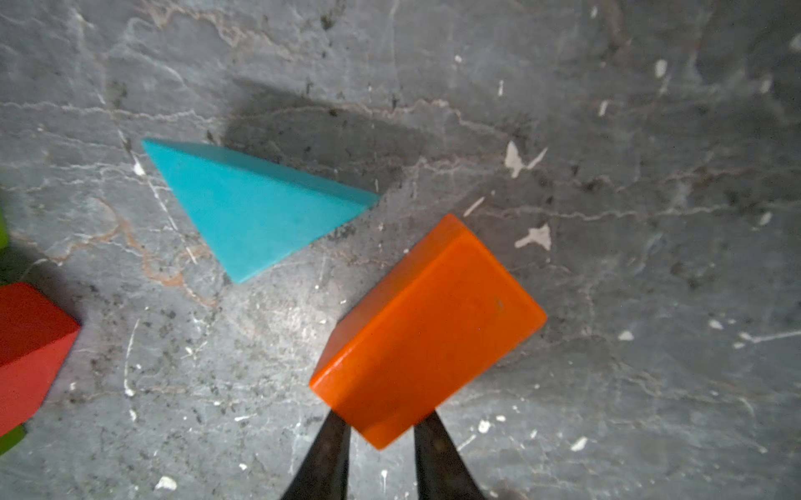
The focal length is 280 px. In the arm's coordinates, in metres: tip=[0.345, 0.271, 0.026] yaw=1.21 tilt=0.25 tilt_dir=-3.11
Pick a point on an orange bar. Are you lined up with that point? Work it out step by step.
Orange bar: pixel (449, 311)
Spot straight below the gripper: (390, 410)
Error right in the picture: about 0.016 m
Error up in the picture: about 0.042 m
Picture right, in the arm's axes = (cos(yaw), sin(yaw)) = (cos(1.21), sin(1.21)) = (0.353, 0.936)
Picture up, in the arm's axes = (-sin(yaw), cos(yaw)) = (-0.936, 0.353)
Move = error right * picture right + error up * picture up = 0.016 * (0.353, 0.936) + 0.042 * (-0.936, 0.353) = (-0.034, 0.030) m
New position = tip + move = (0.345, 0.271) + (-0.034, 0.030) = (0.311, 0.301) m
Length of the move = sqrt((-0.034)^2 + 0.030^2) = 0.045 m
Lined up (within 0.02 m)? 0.045 >= 0.02, so no
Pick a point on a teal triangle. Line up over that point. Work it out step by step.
Teal triangle: pixel (260, 207)
Spot straight below the gripper: (390, 410)
Error right in the picture: about -0.029 m
Error up in the picture: about 0.065 m
Picture right, in the arm's axes = (cos(yaw), sin(yaw)) = (cos(1.21), sin(1.21)) = (0.353, 0.936)
Picture up, in the arm's axes = (-sin(yaw), cos(yaw)) = (-0.936, 0.353)
Move = error right * picture right + error up * picture up = -0.029 * (0.353, 0.936) + 0.065 * (-0.936, 0.353) = (-0.071, -0.004) m
New position = tip + move = (0.345, 0.271) + (-0.071, -0.004) = (0.274, 0.267) m
Length of the move = sqrt((-0.071)^2 + (-0.004)^2) = 0.071 m
Lined up before moving (within 0.02 m)? 0.071 >= 0.02, so no
